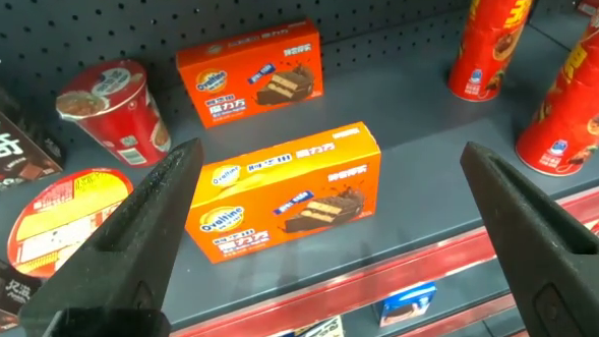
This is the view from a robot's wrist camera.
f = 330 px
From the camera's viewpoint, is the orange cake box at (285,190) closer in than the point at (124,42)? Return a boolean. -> True
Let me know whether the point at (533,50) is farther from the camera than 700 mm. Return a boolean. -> False
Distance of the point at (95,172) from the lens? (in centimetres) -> About 28.2 cm from the camera.
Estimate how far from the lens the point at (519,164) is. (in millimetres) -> The point at (519,164) sits about 374 mm away.
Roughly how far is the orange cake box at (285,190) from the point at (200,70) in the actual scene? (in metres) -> Best guess: 0.211 m.
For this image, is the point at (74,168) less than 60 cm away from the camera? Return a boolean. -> True
